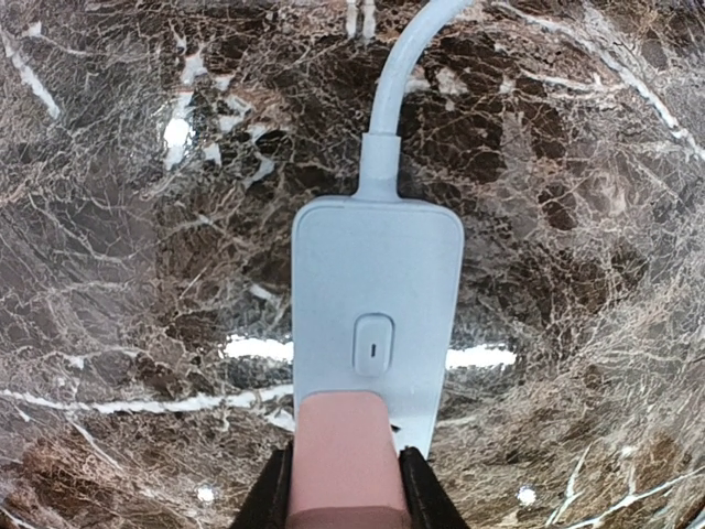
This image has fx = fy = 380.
Query: Tell me the distance from the viewpoint to the light blue power strip at (375,276). Report lengths in centimetres.
Result: The camera is separated from the light blue power strip at (375,276) by 9.5 cm.
Query: Tell me the distance from the viewpoint to the surface at (520,314). Report lengths in centimetres.
Result: The camera is separated from the surface at (520,314) by 12.9 cm.
Query: Tell me the distance from the viewpoint to the surface at (246,135). Report lengths in centimetres.
Result: The camera is separated from the surface at (246,135) by 11.0 cm.
Query: Tell me the distance from the viewpoint to the surface at (191,499). Report lengths in centimetres.
Result: The camera is separated from the surface at (191,499) by 15.6 cm.
Query: Tell me the distance from the viewpoint to the pink plug at (340,456). Report lengths in centimetres.
Result: The camera is separated from the pink plug at (340,456) by 8.0 cm.
Query: Tell me the distance from the viewpoint to the surface at (130,440). Report lengths in centimetres.
Result: The camera is separated from the surface at (130,440) by 14.5 cm.
Query: farther from camera: the surface at (484,334) than the surface at (469,130)? Write 1 for yes and 0 for no.
Result: 1
Query: Depth reading at the surface at (551,181)? Report lengths in centimetres.
Result: The camera sees the surface at (551,181) at a depth of 11.5 cm.
